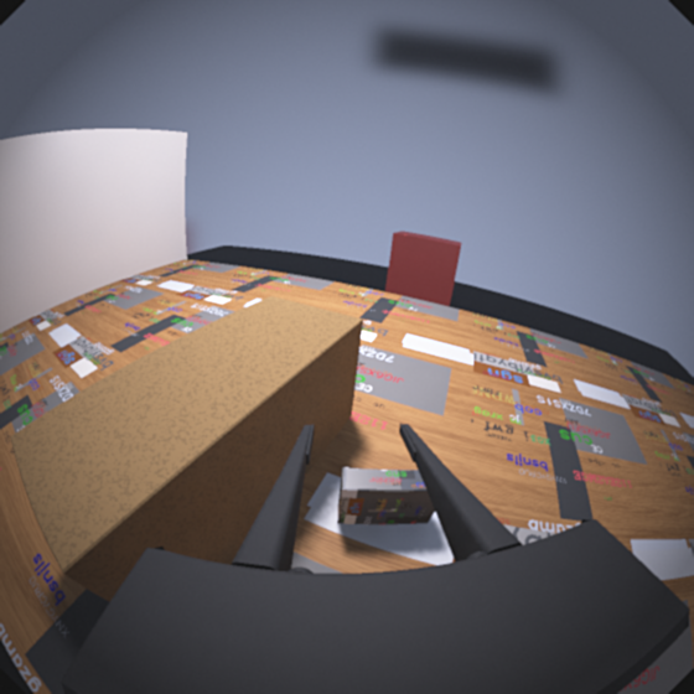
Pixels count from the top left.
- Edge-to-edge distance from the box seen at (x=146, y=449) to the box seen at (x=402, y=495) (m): 0.036 metres
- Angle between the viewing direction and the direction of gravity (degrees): 62°
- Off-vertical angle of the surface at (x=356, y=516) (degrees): 0°
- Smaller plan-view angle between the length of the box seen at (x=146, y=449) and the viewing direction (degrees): 23°
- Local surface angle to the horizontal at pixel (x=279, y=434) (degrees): 90°
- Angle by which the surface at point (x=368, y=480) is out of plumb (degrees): 90°
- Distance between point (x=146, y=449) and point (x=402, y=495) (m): 0.148 metres
